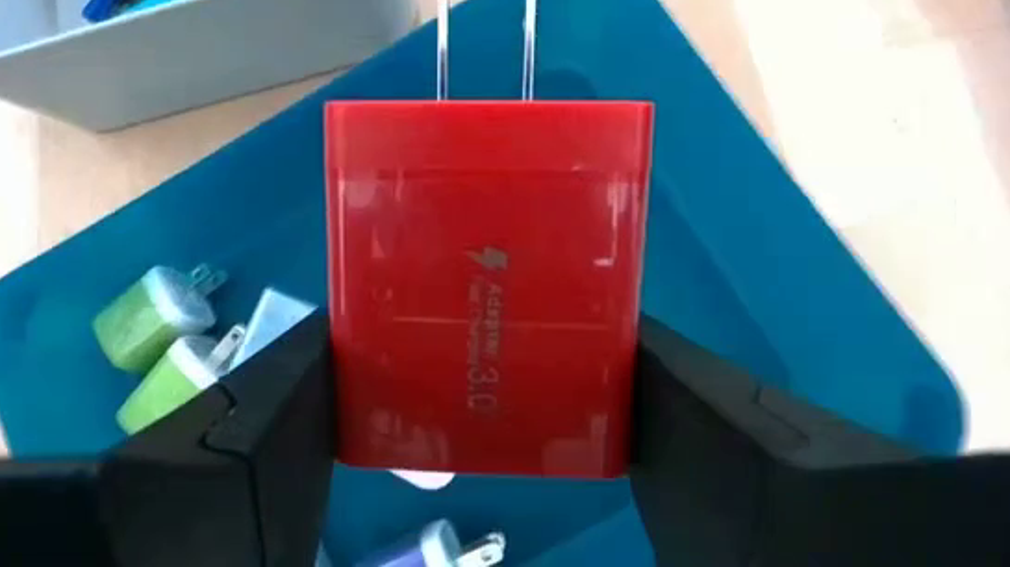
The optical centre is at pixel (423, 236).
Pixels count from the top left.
pos of the red plastic plug-in charger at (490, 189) relative to cam, x right, y down, z forward, in mm
9, -5, 80
